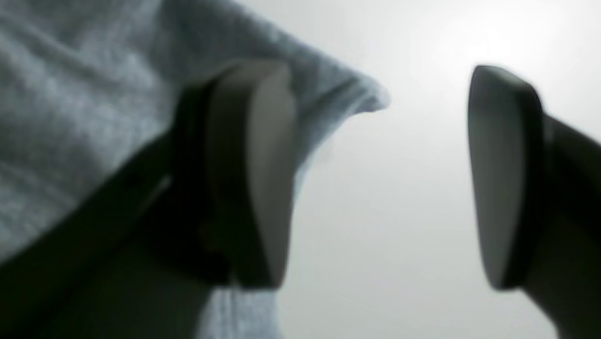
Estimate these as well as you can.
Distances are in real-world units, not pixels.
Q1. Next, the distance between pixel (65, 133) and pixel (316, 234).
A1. About 0.112 metres.

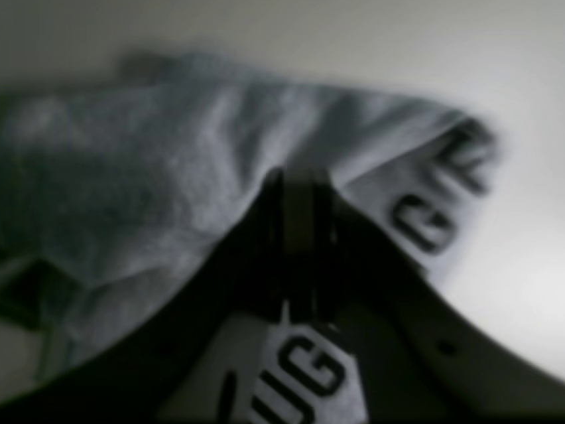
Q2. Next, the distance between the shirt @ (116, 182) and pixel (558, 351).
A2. About 0.310 metres.

